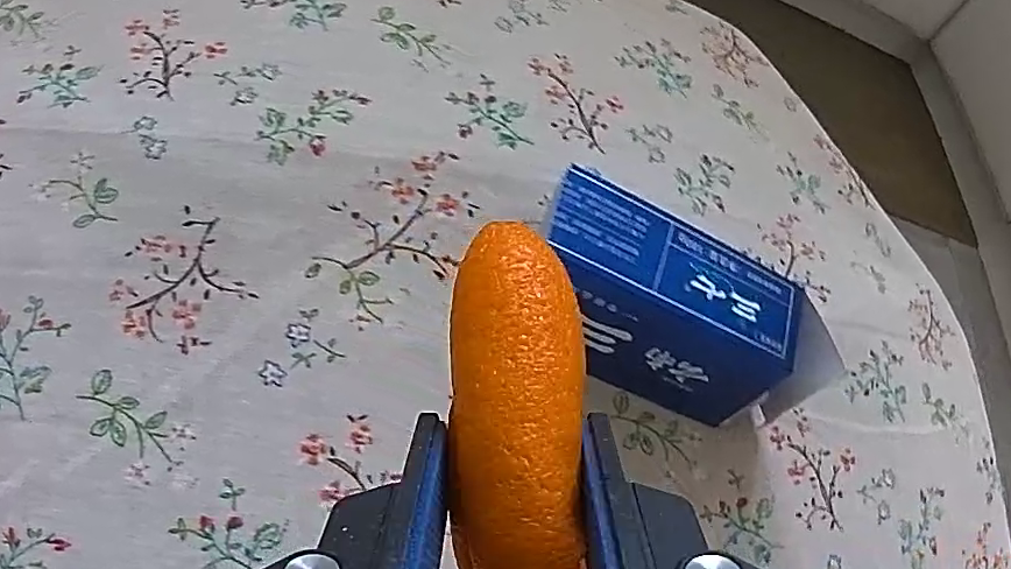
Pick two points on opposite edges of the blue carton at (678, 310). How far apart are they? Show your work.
True span ≈ 7.0 cm
Edge pixels: (633, 394), (717, 240)
Span in pixels = sqrt((717 - 633)^2 + (394 - 240)^2) = 175 px
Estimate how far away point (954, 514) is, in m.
0.32
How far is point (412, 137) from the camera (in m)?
0.31
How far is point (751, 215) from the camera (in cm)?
36.8
